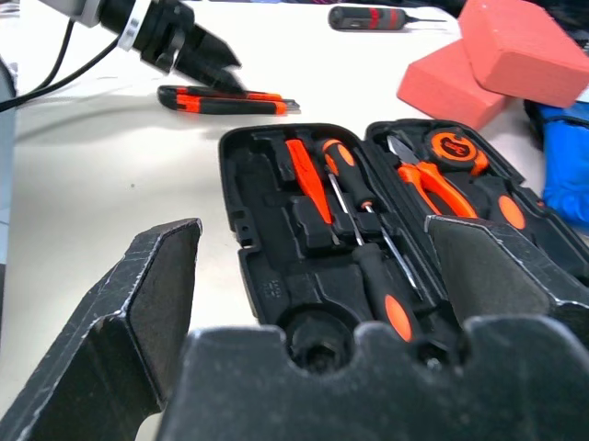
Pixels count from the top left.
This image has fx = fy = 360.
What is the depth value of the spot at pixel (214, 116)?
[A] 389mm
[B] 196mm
A
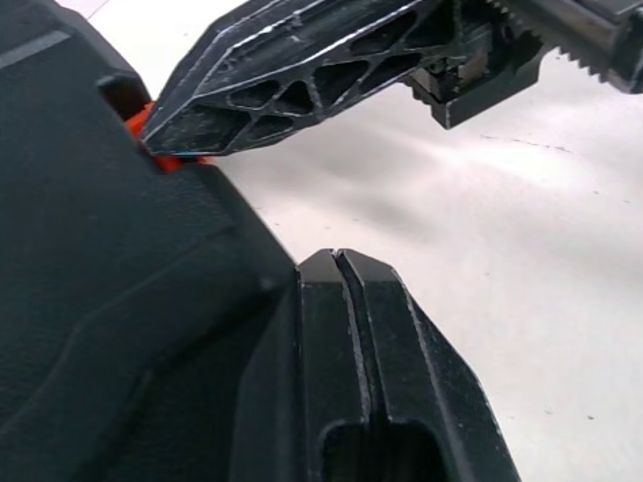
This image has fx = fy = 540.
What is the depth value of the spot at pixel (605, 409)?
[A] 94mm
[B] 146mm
B
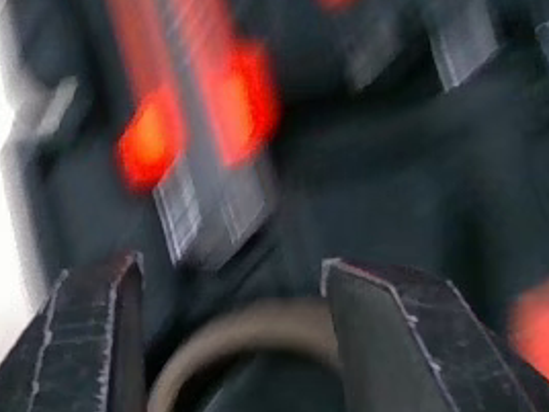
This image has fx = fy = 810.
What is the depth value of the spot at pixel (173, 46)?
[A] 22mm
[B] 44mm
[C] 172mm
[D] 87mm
C
